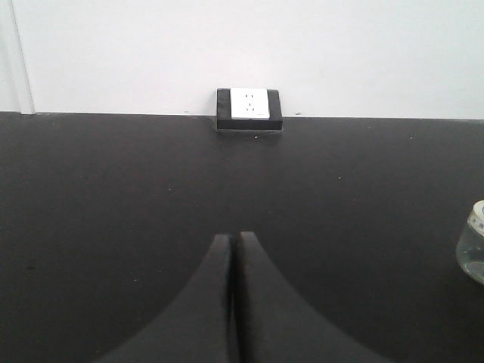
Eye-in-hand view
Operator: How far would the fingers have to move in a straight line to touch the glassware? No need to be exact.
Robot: The fingertips are 42 cm from the glassware.
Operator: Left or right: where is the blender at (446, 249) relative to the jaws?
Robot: I can't spot any blender.
